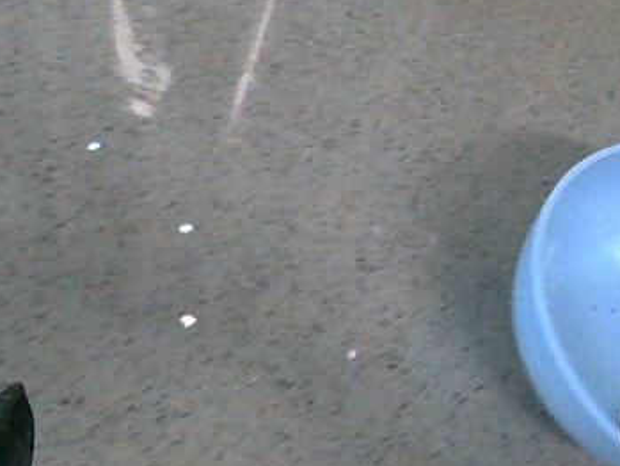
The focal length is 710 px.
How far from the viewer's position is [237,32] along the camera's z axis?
1.115 ft

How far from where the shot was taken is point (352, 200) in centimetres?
30.8

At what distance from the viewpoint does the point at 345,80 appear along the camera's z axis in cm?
34.0

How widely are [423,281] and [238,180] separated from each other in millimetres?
88

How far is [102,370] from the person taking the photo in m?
0.249

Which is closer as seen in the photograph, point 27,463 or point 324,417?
point 27,463

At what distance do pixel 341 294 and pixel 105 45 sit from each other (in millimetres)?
156

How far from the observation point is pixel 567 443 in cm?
27.6

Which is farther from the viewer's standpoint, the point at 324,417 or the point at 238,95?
the point at 238,95

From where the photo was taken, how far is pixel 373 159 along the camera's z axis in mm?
321

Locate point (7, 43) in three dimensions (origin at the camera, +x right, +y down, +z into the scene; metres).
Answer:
(-0.135, -0.084, 0.308)

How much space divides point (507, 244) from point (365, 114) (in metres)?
0.086

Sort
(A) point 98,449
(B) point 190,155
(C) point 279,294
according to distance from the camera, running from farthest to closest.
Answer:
(B) point 190,155 > (C) point 279,294 > (A) point 98,449

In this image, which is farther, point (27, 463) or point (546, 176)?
point (546, 176)

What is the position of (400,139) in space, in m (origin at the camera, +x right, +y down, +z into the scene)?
(0.041, -0.042, 0.330)

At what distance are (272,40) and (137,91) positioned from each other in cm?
7.2

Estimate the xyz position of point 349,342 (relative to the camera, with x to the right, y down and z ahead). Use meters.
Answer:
(0.015, 0.042, 0.276)

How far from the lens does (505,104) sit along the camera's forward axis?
0.355 m

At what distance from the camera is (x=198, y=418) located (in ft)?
0.816

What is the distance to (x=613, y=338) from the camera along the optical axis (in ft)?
0.983

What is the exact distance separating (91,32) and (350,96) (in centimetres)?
12.3

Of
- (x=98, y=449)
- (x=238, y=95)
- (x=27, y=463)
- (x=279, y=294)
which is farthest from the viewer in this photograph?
(x=238, y=95)

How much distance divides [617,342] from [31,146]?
10.03 inches
